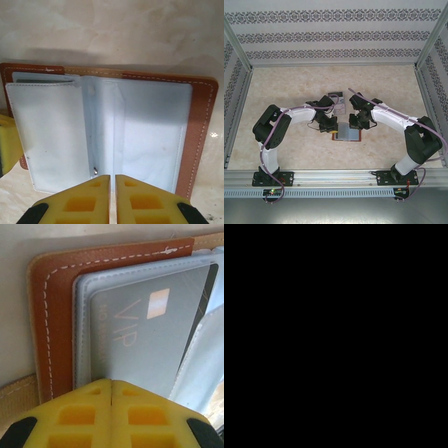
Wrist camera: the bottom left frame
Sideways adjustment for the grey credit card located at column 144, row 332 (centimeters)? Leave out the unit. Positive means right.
1.2
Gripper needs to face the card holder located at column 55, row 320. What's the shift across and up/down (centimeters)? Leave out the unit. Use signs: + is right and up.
(-1.6, 3.7)
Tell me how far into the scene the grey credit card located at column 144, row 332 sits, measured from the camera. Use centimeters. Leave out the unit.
9.0
